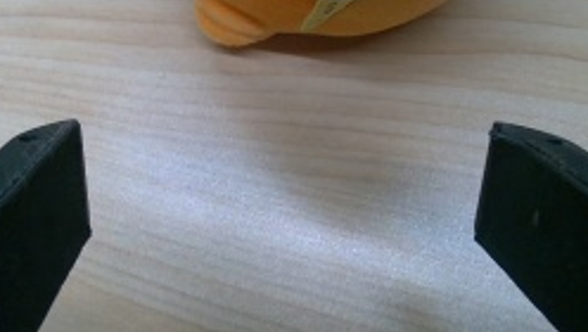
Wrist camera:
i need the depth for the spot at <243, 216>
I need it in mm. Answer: 134mm
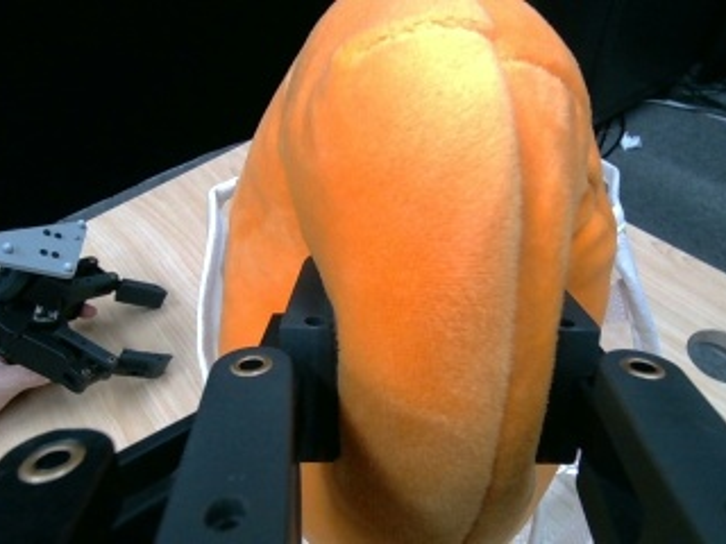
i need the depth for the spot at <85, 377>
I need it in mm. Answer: 354mm
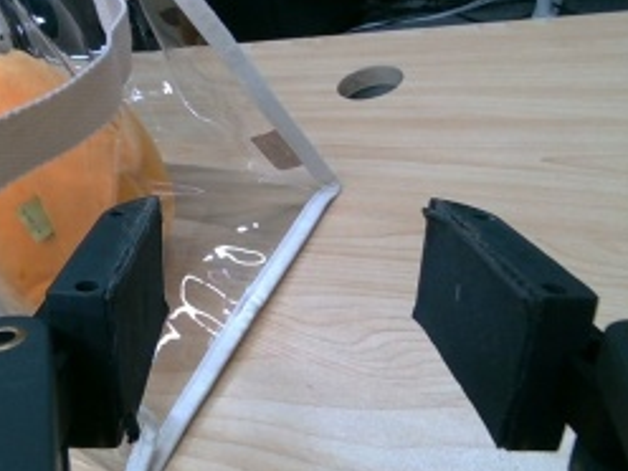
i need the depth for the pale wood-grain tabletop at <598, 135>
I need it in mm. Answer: 322mm
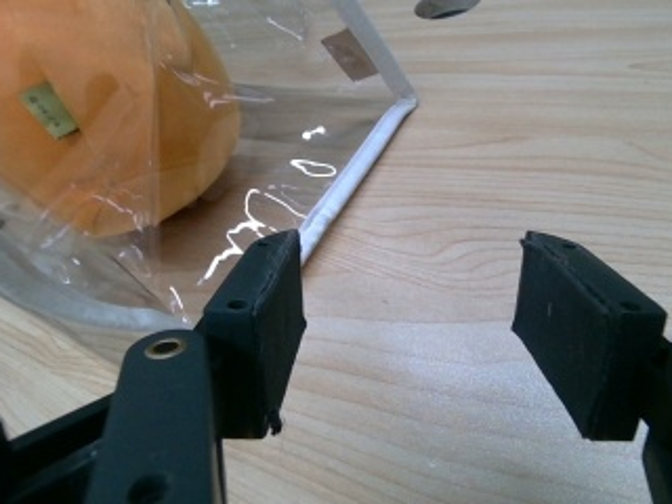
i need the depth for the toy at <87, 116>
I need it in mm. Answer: 175mm
